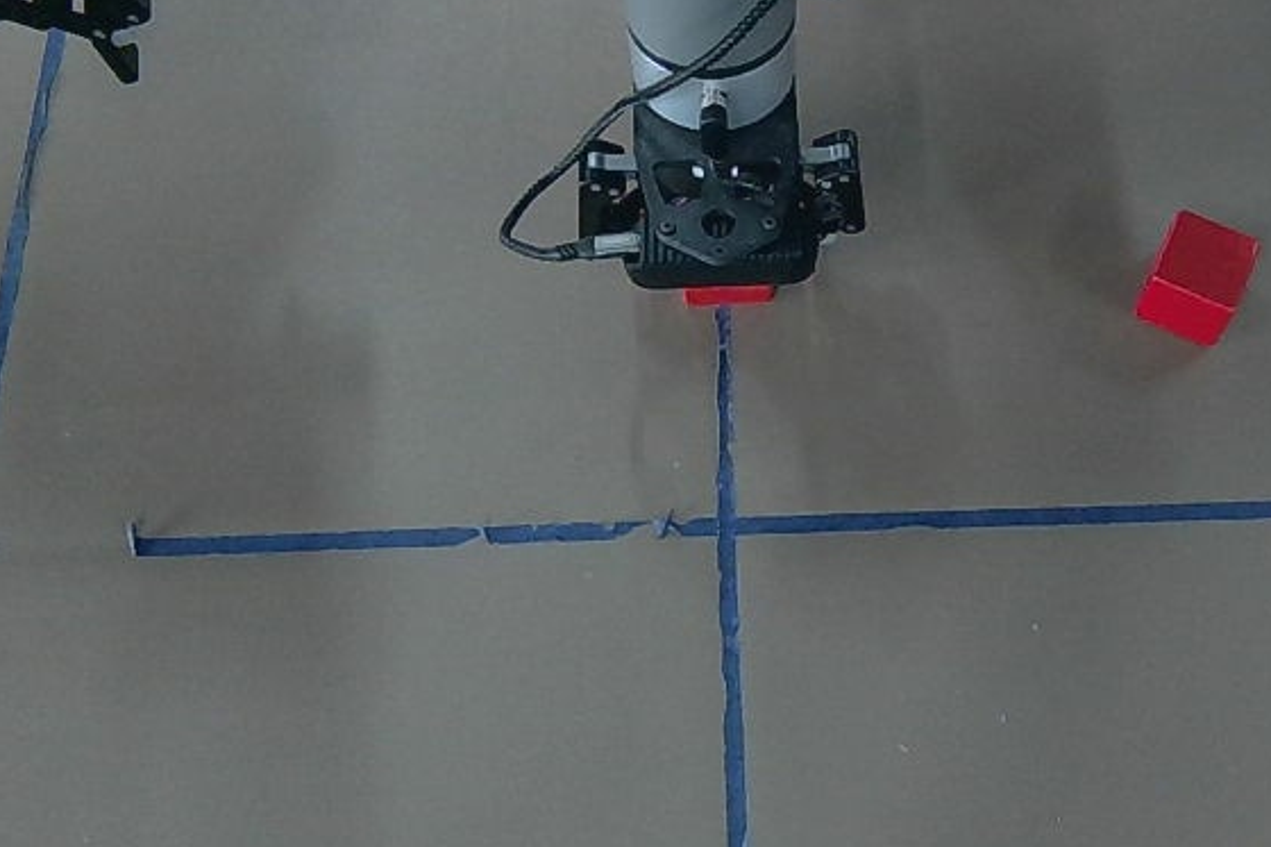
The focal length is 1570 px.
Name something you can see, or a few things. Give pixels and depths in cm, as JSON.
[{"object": "red block tilted", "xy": [1194, 289], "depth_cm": 84.9}]
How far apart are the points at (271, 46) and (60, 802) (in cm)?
44.2
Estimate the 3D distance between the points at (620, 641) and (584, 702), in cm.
3.6
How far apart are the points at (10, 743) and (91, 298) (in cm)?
24.5
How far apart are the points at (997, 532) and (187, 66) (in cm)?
55.1
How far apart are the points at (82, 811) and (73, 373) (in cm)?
23.4
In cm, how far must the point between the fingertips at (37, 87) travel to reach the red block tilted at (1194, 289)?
59.4
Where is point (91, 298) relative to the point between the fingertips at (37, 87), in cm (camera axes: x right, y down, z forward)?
-3.2, 9.8, 12.3
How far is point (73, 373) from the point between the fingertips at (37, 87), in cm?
17.3
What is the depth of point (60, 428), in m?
0.844
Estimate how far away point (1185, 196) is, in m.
0.929
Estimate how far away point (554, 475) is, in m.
0.846
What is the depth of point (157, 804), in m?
0.767
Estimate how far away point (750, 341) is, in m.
0.880
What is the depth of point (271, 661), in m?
0.799
